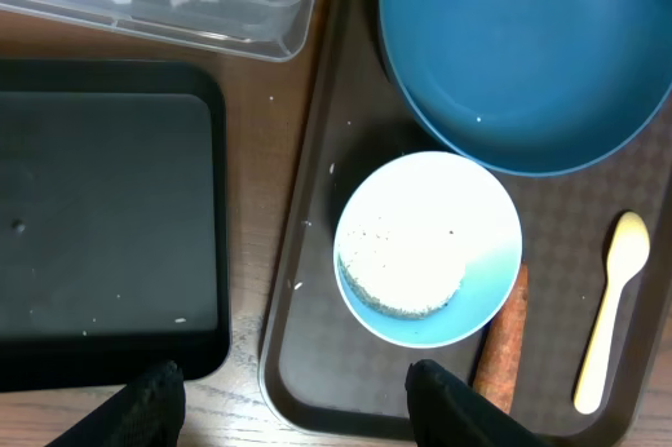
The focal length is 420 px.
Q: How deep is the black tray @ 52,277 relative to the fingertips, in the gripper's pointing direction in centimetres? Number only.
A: 16.0
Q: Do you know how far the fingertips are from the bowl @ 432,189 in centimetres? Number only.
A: 21.7
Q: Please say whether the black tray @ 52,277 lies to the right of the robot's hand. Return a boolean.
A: false
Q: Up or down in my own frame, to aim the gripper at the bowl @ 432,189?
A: down
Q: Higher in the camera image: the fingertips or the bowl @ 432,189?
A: the bowl @ 432,189
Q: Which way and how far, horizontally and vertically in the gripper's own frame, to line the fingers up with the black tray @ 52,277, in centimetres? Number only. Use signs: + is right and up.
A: [-15.6, -7.3]
